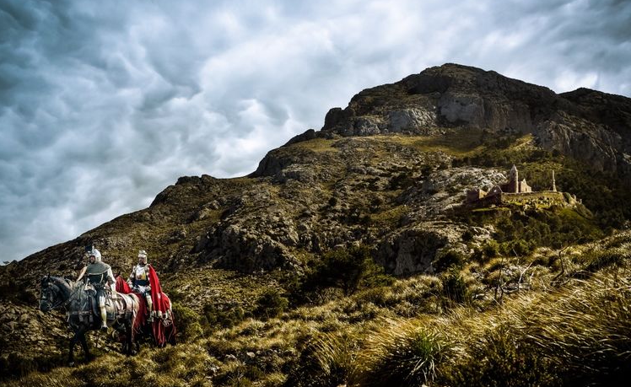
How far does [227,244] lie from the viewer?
68955 mm

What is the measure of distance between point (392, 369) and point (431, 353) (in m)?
0.82

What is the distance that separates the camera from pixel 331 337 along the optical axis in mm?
10305

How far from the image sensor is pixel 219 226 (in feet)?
246

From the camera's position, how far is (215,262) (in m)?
65.3

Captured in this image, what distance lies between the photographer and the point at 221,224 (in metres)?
75.5

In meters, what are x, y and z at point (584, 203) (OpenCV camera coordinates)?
(59.07, 2.37, 77.02)

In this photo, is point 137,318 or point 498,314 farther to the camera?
point 137,318

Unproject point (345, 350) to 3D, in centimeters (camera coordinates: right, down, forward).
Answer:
(80, 411, 929)

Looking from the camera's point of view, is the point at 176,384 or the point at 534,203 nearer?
the point at 176,384

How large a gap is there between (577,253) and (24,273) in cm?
8431

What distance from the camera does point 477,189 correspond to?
218 feet

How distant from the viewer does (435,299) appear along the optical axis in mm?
14976

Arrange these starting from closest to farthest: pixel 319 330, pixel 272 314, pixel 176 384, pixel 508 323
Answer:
pixel 508 323 < pixel 176 384 < pixel 319 330 < pixel 272 314

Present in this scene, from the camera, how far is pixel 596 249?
17.5 metres

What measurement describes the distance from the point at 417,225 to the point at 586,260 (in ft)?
150

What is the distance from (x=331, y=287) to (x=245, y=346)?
16.8m

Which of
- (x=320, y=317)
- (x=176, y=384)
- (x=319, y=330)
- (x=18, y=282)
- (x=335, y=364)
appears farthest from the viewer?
(x=18, y=282)

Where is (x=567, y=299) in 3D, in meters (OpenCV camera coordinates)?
(3.61, 1.53, 5.02)

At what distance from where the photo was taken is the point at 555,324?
15.1 feet

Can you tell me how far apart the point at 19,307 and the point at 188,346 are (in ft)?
26.4

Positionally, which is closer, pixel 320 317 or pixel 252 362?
pixel 252 362

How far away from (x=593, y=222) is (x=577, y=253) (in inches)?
2350
